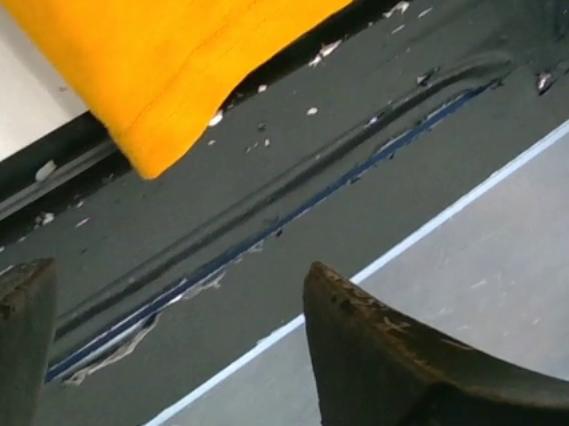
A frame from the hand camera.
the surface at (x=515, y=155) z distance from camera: 32.5 centimeters
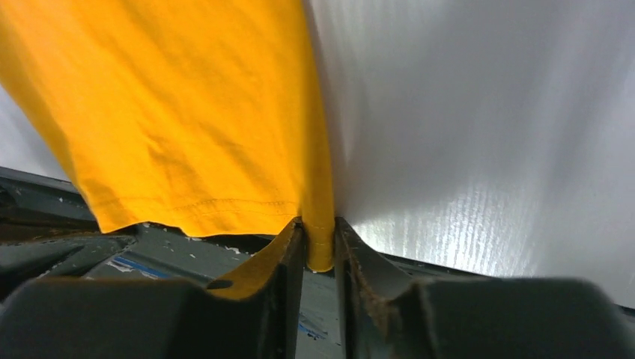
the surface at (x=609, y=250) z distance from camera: 10.3 centimeters
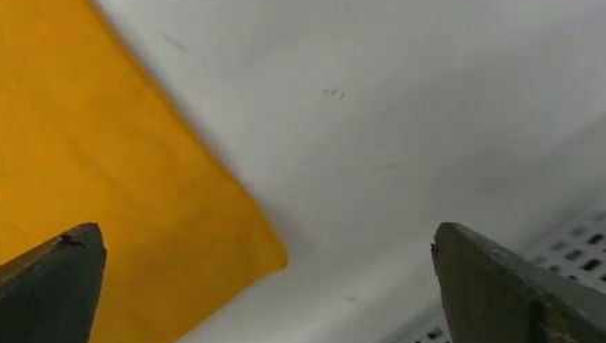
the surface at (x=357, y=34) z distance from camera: 22.8 centimeters
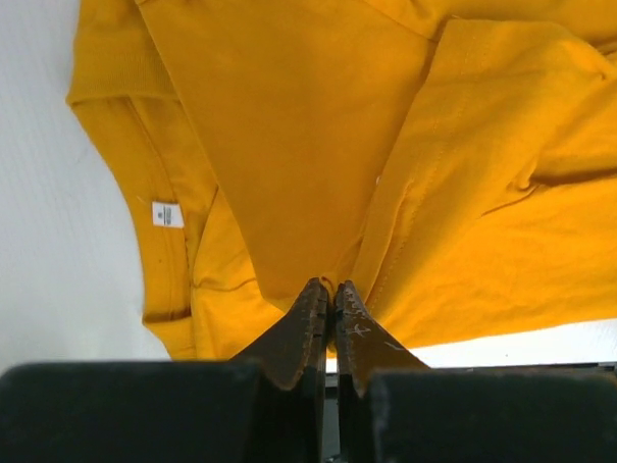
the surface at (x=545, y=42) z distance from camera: 20.0 centimeters
